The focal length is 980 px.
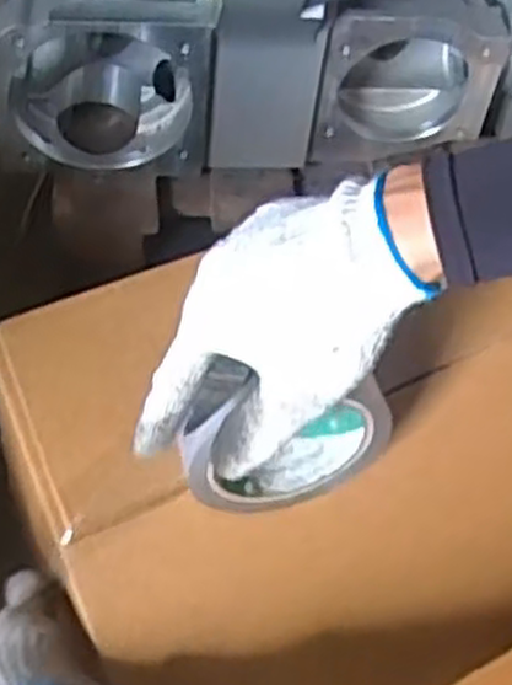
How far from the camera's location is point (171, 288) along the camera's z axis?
611 millimetres

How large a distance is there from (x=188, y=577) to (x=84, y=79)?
1.889 feet

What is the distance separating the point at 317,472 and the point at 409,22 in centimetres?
46.4

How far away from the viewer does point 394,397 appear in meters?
0.589

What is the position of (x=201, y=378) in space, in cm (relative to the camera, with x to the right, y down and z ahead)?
(-2.5, 1.5, 45.3)

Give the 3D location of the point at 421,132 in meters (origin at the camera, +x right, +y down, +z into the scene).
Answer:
(0.163, -0.205, 0.940)

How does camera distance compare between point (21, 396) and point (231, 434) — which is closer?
point (231, 434)

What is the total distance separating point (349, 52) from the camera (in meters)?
0.849

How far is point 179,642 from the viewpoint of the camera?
50.3cm

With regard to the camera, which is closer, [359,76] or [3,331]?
[3,331]

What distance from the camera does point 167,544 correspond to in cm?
52.8

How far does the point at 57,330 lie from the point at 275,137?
0.410 m

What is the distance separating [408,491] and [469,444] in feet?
0.158

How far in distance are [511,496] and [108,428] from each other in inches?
8.94

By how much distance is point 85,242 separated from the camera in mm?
941

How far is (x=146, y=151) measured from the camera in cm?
90.1

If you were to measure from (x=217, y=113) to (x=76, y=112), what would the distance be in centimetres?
18.6

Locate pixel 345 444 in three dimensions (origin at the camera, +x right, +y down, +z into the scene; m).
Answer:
(0.046, 0.051, 0.524)

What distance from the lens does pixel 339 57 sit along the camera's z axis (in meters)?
0.852

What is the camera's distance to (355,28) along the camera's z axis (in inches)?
32.48

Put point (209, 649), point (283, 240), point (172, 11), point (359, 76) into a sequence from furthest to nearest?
point (359, 76) > point (172, 11) > point (209, 649) > point (283, 240)

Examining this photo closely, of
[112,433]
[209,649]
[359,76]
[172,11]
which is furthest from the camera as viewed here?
[359,76]

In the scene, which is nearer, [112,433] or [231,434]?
[231,434]
